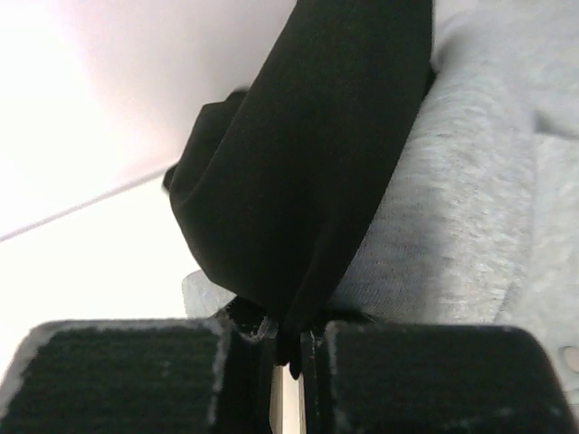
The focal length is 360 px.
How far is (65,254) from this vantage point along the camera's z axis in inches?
25.24

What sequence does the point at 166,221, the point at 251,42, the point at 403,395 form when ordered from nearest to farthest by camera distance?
the point at 403,395, the point at 251,42, the point at 166,221

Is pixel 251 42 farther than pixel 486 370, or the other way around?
pixel 251 42

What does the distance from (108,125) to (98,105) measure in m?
0.038

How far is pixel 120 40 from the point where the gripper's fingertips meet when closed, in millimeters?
361

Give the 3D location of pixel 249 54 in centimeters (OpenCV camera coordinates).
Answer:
(-5.4, -20.0, 42.6)

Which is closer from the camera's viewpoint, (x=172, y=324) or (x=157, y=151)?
(x=172, y=324)

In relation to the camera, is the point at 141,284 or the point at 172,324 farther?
the point at 141,284

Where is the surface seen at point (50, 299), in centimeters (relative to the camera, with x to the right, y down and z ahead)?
(-42.9, 14.1, 61.6)

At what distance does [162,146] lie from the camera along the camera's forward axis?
0.543 metres

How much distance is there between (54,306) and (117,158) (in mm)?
289

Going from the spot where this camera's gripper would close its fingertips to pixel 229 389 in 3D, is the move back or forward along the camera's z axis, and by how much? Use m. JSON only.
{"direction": "back", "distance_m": 0.115}

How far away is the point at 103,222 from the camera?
24.99 inches

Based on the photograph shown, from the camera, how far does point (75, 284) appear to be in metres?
0.607

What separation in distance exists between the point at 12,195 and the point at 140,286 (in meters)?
0.267

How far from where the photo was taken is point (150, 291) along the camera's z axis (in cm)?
54.7

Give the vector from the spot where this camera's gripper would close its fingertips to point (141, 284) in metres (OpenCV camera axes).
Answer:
(-0.240, 0.086, 0.409)

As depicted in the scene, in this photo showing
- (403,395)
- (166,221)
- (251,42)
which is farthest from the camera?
(166,221)

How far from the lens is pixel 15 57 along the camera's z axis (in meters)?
0.373

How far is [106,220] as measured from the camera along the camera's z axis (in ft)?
2.083

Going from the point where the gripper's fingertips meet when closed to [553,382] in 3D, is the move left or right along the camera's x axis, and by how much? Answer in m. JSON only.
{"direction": "right", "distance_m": 0.025}

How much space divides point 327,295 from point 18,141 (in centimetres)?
55.2

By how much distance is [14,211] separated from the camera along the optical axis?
2.015ft

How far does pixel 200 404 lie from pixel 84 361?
0.012 metres

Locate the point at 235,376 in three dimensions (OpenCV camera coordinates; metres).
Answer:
(-0.006, 0.017, 0.038)

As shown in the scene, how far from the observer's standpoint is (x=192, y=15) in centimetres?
36.9
